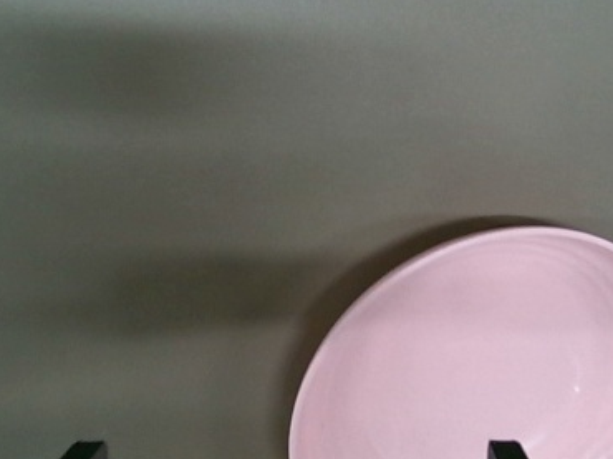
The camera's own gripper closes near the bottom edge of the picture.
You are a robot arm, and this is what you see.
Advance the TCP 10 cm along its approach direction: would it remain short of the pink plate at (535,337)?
Yes
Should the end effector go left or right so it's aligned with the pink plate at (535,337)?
Right
